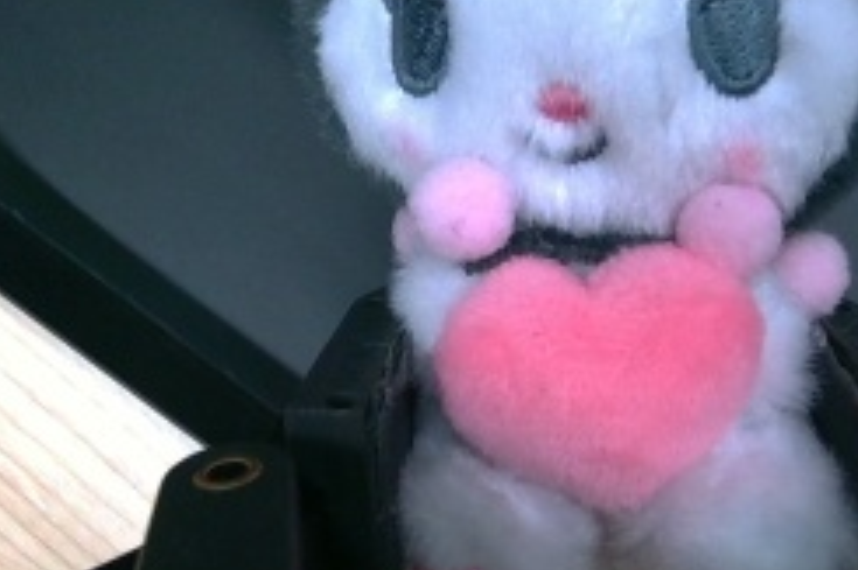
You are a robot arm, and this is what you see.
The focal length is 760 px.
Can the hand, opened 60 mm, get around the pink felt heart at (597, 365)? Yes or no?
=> Yes.
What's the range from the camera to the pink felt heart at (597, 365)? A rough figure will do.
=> Somewhere near 60 mm.
